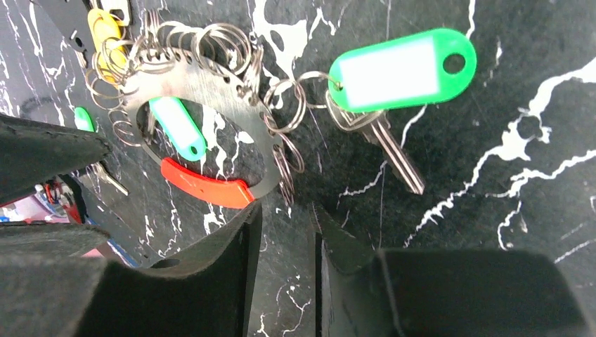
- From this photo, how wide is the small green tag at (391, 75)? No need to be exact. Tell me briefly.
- About 2 centimetres, judging by the image.
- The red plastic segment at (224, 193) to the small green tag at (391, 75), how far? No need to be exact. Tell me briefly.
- It comes to 12 centimetres.
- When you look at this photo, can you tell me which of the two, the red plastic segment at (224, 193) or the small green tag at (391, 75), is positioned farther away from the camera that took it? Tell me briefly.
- That would be the red plastic segment.
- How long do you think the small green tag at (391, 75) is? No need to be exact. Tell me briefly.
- 5 centimetres or so.
